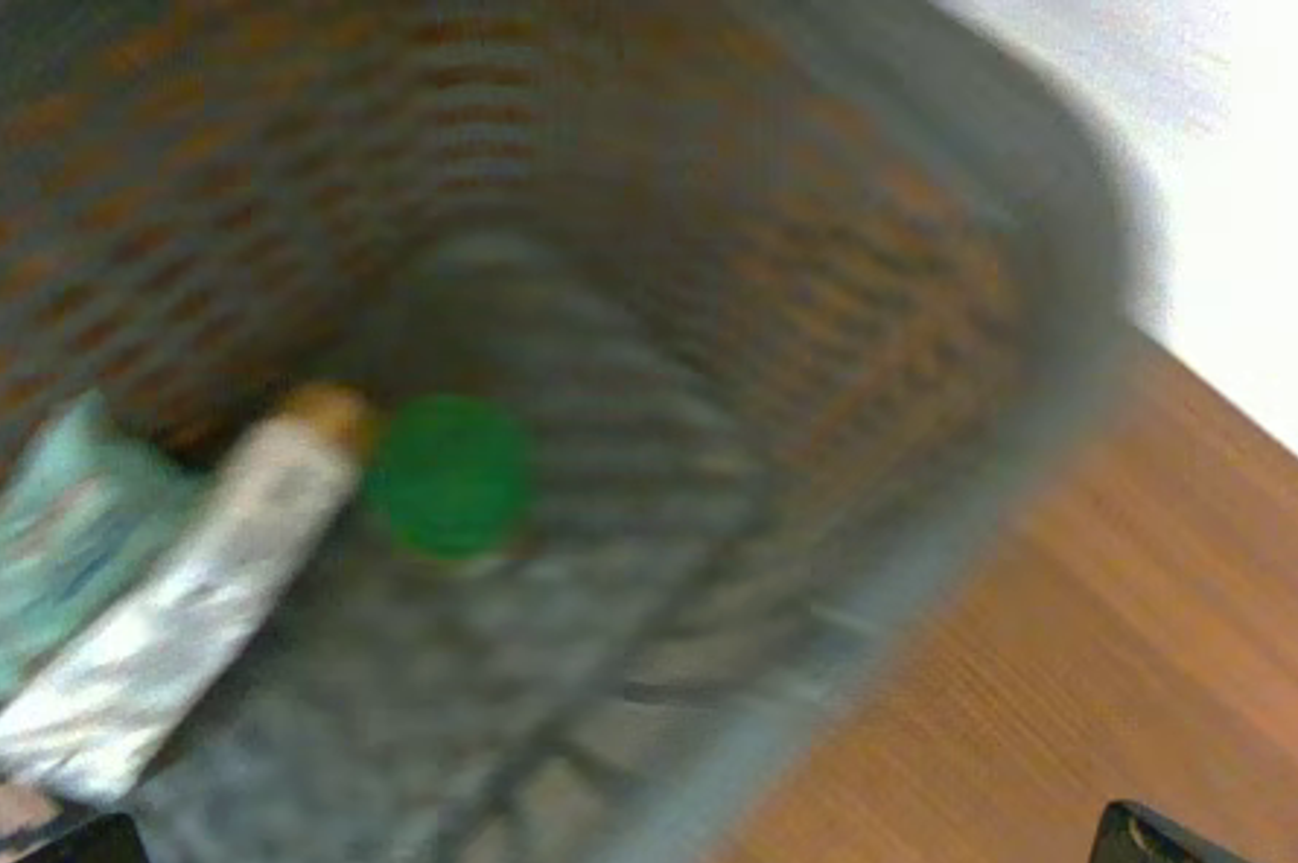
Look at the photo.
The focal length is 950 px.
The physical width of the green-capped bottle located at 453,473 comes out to 0.070 m.
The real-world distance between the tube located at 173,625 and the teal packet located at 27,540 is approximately 0.065 m.
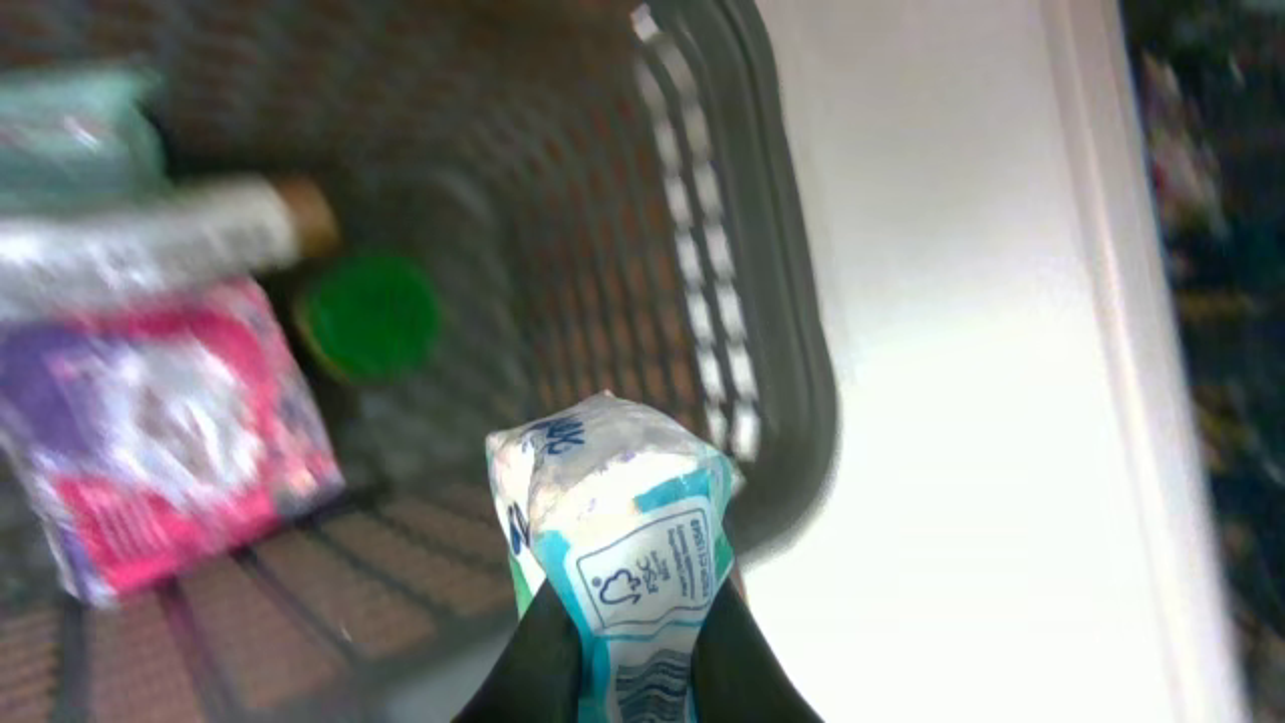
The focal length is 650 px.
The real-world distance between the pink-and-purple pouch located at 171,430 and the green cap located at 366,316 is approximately 0.107 m.
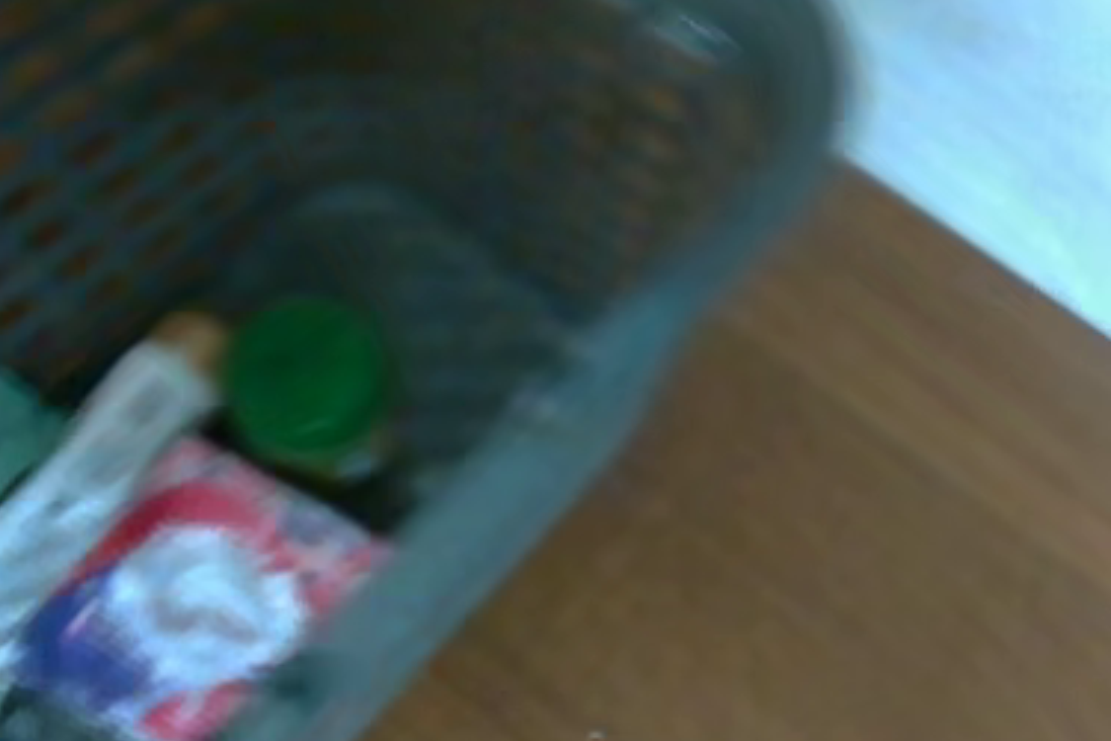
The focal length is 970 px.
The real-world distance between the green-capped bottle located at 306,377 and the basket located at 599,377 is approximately 0.222 m.
